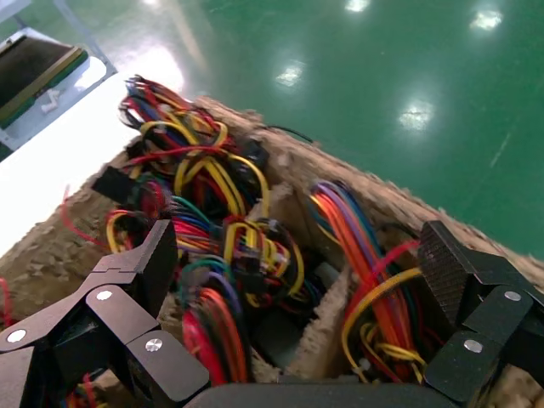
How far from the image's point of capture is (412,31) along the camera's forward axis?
1.72m

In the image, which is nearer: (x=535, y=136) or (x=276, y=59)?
(x=535, y=136)

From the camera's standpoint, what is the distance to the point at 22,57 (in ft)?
5.20

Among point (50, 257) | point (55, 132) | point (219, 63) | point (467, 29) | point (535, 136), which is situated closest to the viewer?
point (50, 257)

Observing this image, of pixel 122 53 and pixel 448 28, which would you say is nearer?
pixel 448 28

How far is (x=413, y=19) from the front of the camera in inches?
69.34

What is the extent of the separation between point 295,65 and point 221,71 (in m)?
0.43

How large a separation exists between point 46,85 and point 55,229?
1.48 m

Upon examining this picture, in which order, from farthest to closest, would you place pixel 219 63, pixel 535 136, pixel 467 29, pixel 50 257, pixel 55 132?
pixel 219 63
pixel 467 29
pixel 535 136
pixel 55 132
pixel 50 257

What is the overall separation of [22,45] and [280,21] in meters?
1.30

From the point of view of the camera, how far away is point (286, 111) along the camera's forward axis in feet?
5.57

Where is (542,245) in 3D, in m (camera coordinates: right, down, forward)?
(0.784, 0.120, 1.061)

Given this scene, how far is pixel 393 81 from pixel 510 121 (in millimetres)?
488

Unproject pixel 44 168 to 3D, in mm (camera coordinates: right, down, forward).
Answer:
(-452, -70, 733)

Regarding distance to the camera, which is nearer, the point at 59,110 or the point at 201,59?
the point at 59,110

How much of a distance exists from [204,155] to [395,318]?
0.492 ft

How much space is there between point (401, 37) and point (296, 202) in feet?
5.78

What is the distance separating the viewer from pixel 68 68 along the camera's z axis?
1474 millimetres

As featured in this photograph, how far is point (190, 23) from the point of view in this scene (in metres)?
2.43

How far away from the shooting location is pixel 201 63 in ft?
6.98

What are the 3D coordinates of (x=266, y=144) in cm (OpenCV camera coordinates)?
(-0.4, -3.9, 24.5)

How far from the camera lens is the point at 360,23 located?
1876mm

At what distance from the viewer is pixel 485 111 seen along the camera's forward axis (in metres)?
1.36
